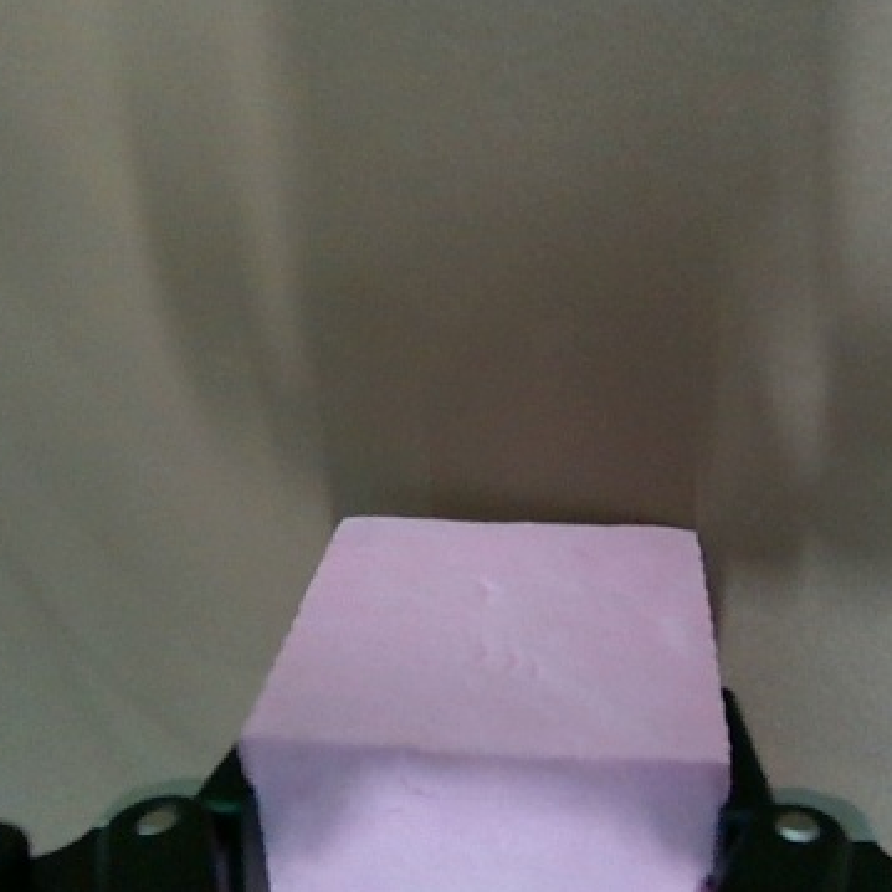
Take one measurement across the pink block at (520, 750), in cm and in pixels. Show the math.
Real size ≈ 6.2 cm
Edges: (244, 750), (726, 750)
Apparent size = 726 - 244 = 482 px
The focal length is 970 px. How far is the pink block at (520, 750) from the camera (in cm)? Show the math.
Depth = focal length × real size / apparent size = 970 × 6.2 / 482 = 12.5 cm
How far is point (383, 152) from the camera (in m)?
0.164
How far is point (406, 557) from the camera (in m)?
0.165
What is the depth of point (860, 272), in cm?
14.2
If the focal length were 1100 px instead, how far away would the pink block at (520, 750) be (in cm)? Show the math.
Depth = focal length × real size / apparent size = 1100 × 6.2 / 482 = 14.1 cm
